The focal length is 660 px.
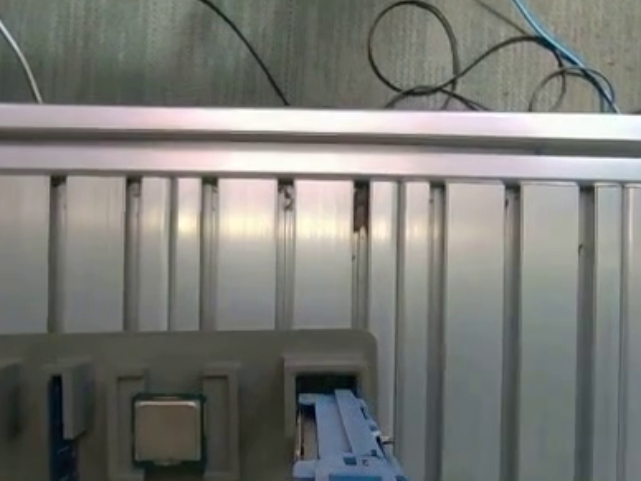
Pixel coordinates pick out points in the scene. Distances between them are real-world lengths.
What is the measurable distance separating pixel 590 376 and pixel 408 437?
0.336 ft

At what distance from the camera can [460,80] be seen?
4.029 ft

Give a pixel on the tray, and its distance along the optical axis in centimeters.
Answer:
(246,359), 32.9 centimeters

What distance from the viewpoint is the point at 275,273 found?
1.127ft

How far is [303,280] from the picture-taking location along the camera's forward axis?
1.129 ft

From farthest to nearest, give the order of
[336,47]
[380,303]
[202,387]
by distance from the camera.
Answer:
[336,47]
[380,303]
[202,387]

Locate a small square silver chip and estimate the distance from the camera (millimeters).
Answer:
[166, 430], 314 millimeters

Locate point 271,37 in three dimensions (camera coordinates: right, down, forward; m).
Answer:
(-0.089, -0.365, 1.219)

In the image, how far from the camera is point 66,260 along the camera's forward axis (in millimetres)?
341

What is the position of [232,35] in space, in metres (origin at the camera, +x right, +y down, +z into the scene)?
(-0.160, -0.368, 1.217)

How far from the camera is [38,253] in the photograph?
0.341 meters

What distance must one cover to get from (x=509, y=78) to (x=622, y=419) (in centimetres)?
98.8

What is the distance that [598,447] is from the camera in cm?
34.1

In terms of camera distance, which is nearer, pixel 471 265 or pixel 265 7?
pixel 471 265

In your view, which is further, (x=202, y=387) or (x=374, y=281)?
(x=374, y=281)

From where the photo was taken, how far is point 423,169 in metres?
0.351

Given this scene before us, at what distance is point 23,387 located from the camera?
0.323m

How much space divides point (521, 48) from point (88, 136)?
1.057 m

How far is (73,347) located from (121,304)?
32 millimetres
